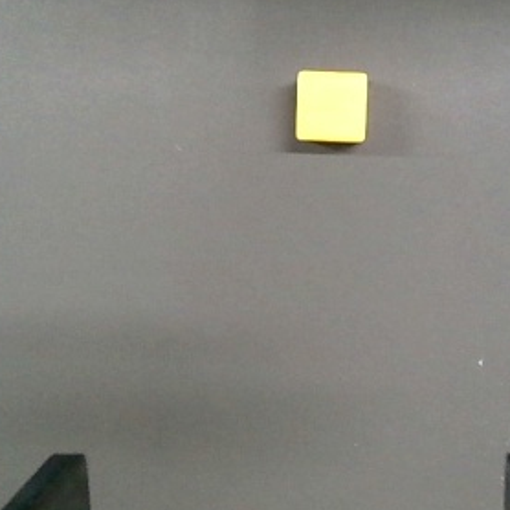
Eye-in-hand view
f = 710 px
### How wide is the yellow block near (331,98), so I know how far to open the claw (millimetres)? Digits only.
49

